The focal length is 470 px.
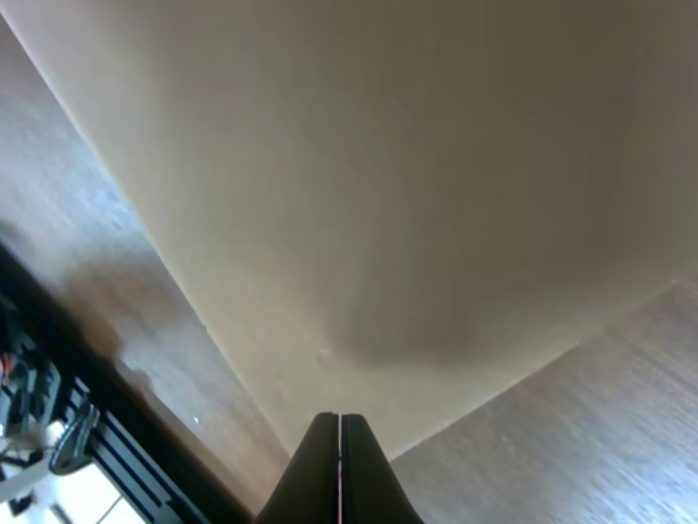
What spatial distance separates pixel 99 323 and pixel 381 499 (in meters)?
0.370

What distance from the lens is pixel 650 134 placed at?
17.5 cm

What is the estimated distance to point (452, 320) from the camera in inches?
9.03

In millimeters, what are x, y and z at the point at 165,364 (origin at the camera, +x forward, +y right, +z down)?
(340, -134, 75)

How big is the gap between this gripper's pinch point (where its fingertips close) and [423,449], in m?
0.174

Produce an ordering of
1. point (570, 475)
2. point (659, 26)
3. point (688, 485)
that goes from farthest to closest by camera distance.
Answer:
point (570, 475)
point (688, 485)
point (659, 26)

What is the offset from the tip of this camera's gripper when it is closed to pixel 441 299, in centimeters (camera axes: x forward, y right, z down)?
(13.4, 4.6, -1.7)

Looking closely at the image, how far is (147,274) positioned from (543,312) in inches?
10.23

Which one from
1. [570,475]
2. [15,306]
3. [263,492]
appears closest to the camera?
[570,475]

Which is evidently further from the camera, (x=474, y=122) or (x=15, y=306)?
(x=15, y=306)

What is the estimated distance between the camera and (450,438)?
242 millimetres

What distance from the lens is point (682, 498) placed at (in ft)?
0.645

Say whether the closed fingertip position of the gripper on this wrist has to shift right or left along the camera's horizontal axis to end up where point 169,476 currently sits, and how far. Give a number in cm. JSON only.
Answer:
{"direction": "left", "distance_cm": 12.6}

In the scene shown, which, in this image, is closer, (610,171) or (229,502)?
(610,171)

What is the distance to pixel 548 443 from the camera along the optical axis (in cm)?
21.9

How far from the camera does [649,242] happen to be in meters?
0.186

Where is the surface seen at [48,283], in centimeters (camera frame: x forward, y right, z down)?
(39.4, -25.5, 1.8)

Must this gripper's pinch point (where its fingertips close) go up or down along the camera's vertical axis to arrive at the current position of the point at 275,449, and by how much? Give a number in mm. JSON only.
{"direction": "down", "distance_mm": 85}

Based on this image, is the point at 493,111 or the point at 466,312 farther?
the point at 466,312

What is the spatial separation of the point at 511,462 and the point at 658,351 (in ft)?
0.280

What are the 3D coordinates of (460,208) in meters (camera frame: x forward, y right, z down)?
(0.214, 0.050, -0.024)

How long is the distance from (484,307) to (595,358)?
1.98 inches

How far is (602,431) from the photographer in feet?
0.679

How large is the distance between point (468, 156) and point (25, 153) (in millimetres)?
363

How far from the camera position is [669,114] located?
170 millimetres

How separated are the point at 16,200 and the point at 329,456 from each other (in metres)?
0.435

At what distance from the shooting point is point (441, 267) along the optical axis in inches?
8.87
